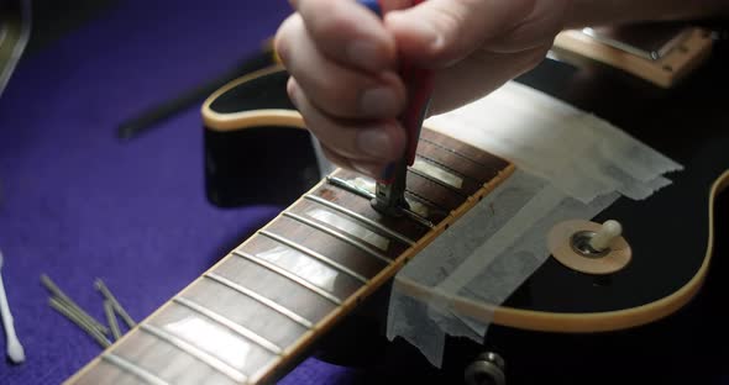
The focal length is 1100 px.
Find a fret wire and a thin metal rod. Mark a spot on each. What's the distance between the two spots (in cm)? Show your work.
Fret wire: pixel (360, 219), depth ≈ 44.3 cm
Thin metal rod: pixel (72, 304), depth ≈ 55.9 cm
Gap across the image ≈ 15.4 cm
Depth gap = 55.9 − 44.3 = 11.6 cm
Total distance = √(gap across the image² + depth gap²) = √(15.4² + 11.6²) = 19.3 cm
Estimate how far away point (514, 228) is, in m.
0.451
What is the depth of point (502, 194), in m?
0.467
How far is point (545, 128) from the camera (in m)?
0.517
